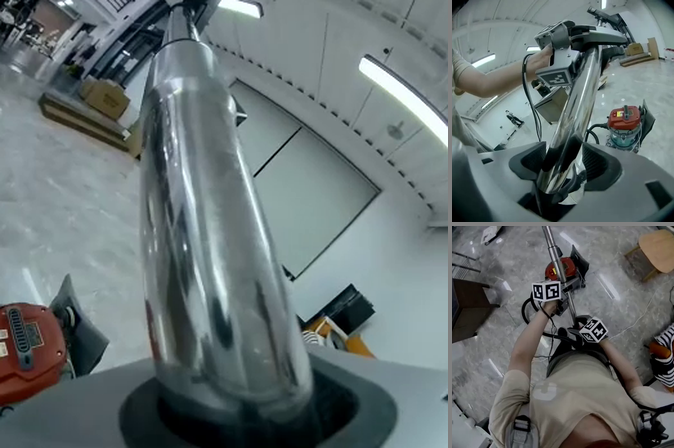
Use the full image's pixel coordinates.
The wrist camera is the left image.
**Question:** Distance of the spot at 365,112 from the lens?
A. 2.1 metres B. 3.1 metres
**Answer:** A. 2.1 metres

**Question:** distance from camera to the spot at 327,202?
A. 6.0 metres B. 2.9 metres C. 1.4 metres D. 12.4 metres
**Answer:** B. 2.9 metres

**Question:** If I'm looking through this camera, how far away is the spot at 392,159?
A. 0.3 metres B. 1.1 metres C. 2.3 metres D. 0.5 metres
**Answer:** C. 2.3 metres

**Question:** Estimate depth: the spot at 288,168.
A. 3.1 metres B. 6.7 metres C. 1.5 metres
**Answer:** A. 3.1 metres

**Question:** Nearer to camera: the spot at 415,288, or the spot at 300,232?
A. the spot at 415,288 B. the spot at 300,232
**Answer:** A. the spot at 415,288

